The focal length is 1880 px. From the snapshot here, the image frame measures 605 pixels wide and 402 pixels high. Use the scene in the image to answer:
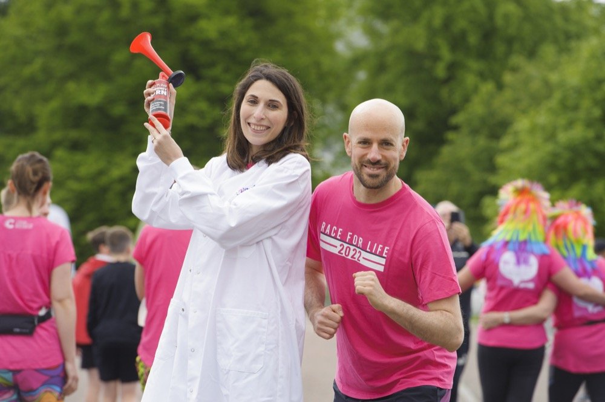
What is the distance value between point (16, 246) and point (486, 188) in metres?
64.4

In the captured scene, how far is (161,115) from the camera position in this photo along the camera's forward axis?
333 inches

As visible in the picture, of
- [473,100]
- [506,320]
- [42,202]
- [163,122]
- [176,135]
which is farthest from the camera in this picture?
[473,100]

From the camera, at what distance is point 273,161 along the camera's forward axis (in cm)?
854

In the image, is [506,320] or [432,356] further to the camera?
[506,320]

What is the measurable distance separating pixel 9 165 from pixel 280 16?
10.5 m

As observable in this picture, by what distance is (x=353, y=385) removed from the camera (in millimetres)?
9047

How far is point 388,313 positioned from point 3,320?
13.8ft

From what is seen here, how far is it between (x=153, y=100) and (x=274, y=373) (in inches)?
57.8

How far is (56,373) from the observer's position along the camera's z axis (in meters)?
11.8

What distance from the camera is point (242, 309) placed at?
796 centimetres

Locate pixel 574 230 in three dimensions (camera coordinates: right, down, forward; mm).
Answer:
(2298, 245, 15883)

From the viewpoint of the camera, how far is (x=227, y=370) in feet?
26.1

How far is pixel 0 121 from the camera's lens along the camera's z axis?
68812 millimetres

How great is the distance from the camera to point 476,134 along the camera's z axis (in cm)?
7437

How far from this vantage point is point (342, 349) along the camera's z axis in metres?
9.11

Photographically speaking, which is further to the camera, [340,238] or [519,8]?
[519,8]

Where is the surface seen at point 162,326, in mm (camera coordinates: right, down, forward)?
(-979, 880, 13141)

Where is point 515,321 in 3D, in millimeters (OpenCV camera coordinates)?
(1675, 953, 14805)

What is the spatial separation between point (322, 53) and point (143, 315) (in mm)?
53560

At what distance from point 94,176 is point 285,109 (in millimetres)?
51577

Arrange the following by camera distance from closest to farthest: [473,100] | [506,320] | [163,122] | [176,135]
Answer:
1. [163,122]
2. [506,320]
3. [176,135]
4. [473,100]

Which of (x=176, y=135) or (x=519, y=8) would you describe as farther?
(x=519, y=8)
